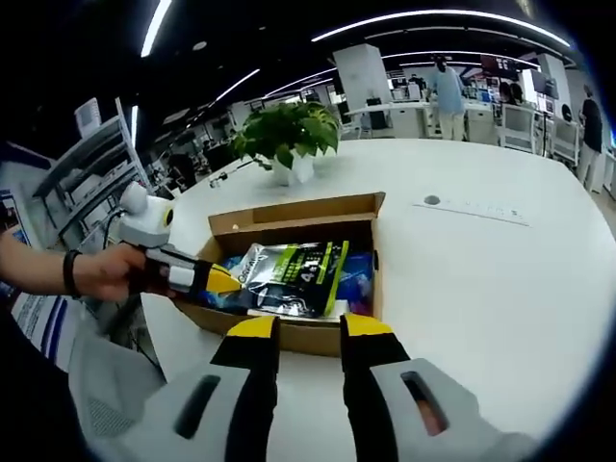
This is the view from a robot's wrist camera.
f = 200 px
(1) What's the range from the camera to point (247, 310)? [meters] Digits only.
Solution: 0.223
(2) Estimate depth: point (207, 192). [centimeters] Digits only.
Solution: 107.1
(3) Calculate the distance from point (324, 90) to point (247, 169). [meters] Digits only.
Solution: 5.112
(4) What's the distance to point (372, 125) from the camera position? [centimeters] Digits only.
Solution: 390.1
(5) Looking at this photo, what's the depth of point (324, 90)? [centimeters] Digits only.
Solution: 479.3
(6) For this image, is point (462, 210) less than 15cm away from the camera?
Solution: No
